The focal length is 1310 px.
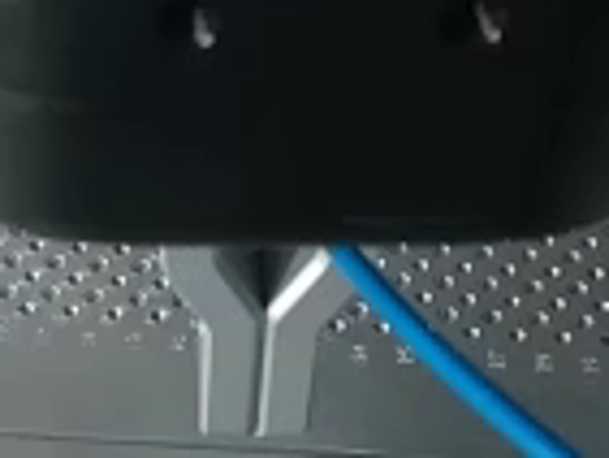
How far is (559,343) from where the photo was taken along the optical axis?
59.7 cm

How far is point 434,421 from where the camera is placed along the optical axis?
558 mm

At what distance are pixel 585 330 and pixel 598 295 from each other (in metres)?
0.023

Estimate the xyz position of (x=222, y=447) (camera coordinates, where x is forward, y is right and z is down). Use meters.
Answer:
(0.537, -0.033, 0.090)

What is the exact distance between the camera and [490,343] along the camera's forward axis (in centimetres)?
59.3

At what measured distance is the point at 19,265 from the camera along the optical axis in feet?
1.967

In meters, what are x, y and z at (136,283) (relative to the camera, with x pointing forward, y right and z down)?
(0.599, -0.077, 0.024)

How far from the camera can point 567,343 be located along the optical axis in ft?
1.959

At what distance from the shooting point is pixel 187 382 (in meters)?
0.560

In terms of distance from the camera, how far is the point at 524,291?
61.6 centimetres

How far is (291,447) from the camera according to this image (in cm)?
54.2

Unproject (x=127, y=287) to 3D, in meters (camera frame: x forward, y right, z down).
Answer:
(0.597, -0.081, 0.026)

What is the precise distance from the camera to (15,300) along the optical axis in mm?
585
